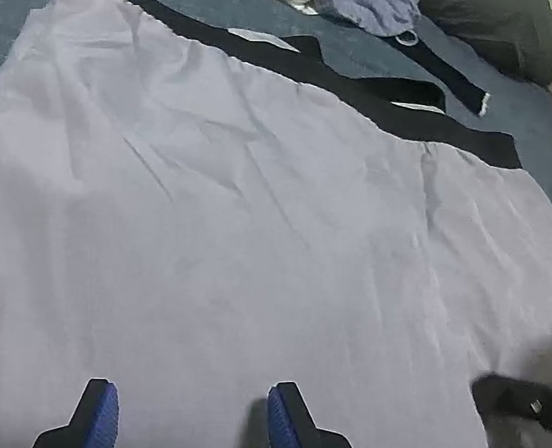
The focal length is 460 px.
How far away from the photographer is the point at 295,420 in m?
0.101

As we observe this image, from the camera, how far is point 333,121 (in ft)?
0.908

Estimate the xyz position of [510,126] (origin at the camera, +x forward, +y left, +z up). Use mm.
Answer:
(735, -425, 180)

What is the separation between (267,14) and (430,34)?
0.528m

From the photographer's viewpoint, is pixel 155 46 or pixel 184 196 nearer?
pixel 184 196

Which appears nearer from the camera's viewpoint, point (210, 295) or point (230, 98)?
point (210, 295)

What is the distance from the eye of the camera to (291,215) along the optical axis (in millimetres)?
198

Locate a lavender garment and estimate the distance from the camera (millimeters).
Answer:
(227, 248), 169 millimeters

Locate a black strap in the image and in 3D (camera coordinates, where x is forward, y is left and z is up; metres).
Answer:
(447,78), at (0.645, -0.269, 0.224)

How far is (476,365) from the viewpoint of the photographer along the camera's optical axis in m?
0.226

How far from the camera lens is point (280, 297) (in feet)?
0.564

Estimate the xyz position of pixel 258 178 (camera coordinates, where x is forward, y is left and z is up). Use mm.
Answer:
(199, 7, 20)

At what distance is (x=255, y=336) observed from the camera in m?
0.157

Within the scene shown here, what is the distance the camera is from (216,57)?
0.241m

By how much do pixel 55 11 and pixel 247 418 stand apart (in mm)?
199

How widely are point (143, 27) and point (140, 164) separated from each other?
9.7 centimetres

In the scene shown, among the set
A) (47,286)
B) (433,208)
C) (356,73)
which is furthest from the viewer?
(356,73)

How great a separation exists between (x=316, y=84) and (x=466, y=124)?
36.9cm

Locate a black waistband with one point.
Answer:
(337,78)

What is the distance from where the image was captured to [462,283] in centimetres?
25.8
